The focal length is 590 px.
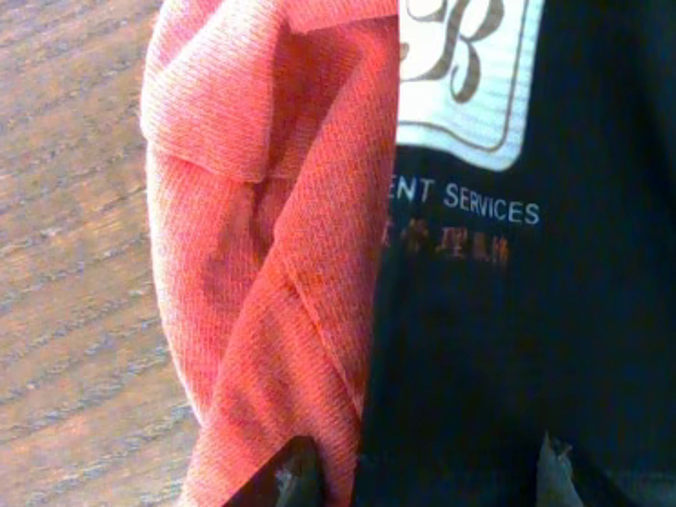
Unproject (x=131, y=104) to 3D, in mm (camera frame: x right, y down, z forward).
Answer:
(-37, -27, 114)

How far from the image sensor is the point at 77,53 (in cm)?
11.6

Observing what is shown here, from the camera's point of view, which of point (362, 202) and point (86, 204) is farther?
point (86, 204)

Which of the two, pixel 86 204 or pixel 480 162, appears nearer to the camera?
pixel 480 162

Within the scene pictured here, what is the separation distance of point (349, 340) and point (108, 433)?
0.055 m

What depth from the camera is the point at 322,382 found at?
8.9 cm

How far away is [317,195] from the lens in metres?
0.089

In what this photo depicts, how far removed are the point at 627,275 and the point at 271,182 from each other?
2.25 inches

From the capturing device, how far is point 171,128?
0.297ft

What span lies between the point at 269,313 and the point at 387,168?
0.028 metres

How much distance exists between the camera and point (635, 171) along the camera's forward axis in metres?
0.084

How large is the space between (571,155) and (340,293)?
0.040 meters

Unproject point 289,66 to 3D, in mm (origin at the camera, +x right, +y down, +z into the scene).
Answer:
(-7, -28, 90)

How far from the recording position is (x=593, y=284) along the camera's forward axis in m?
0.085

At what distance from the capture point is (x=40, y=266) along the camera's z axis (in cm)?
11.7

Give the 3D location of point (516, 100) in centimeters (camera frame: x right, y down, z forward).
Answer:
(2.6, -2.2, 8.3)

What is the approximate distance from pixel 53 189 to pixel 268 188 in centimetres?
4.6

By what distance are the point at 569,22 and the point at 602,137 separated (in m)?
0.017

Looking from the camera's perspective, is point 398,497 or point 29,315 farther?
point 29,315

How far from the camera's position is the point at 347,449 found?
8.8cm

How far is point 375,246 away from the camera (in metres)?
0.088
